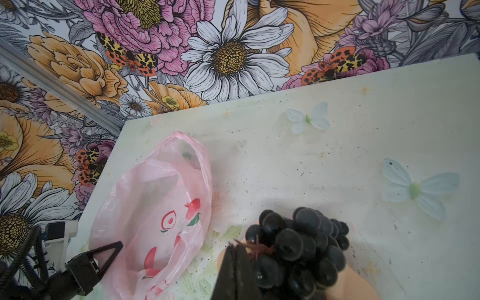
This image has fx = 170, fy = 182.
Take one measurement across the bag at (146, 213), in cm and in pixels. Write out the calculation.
Physical size ≈ 22.9 cm
Edge pixels: (112, 190), (199, 250)
Size in pixels = √((199 − 112)² + (250 − 190)²) = 106 px
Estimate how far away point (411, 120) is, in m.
0.356
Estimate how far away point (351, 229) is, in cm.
30.9
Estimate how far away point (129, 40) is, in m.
0.448
